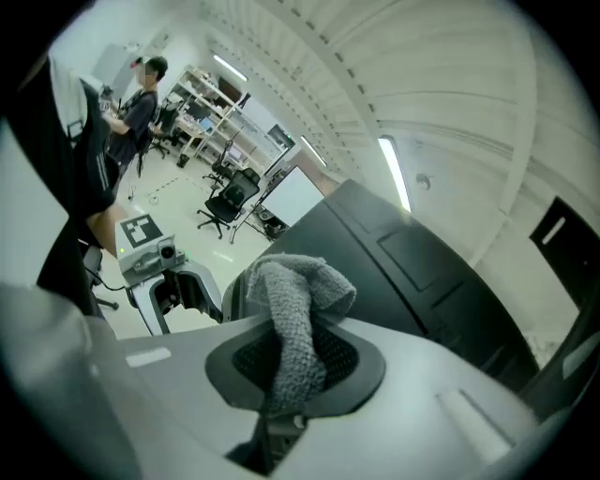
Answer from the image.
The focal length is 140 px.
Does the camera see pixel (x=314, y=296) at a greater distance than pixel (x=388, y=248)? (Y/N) N
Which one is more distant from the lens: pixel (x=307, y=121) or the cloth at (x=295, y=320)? Pixel (x=307, y=121)
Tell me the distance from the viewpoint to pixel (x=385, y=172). 2.26 m
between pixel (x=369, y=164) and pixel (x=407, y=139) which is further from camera Pixel (x=369, y=164)
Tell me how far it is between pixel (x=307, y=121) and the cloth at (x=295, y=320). 4.67 m
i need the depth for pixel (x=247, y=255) 2.57 m
